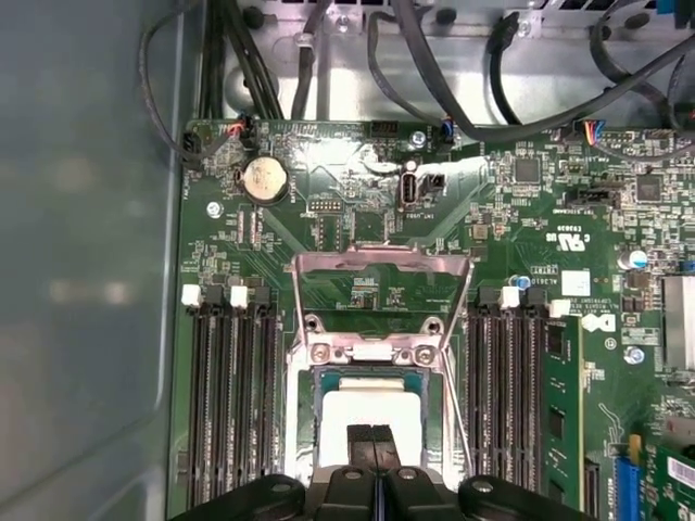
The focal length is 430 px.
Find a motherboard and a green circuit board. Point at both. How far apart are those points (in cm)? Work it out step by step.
Motherboard: at (485, 290), depth ≈ 19.2 cm
Green circuit board: at (544, 208), depth ≈ 20.1 cm
Difference in the image plane ≈ 4.9 cm
Depth difference = 20.1 - 19.2 = 0.9 cm
Distance = √(difference in the image plane² + depth difference²) = √(4.9² + 0.9²) = 5.0 cm
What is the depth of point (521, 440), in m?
0.190
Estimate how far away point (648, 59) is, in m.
0.221
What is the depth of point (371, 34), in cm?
21.8
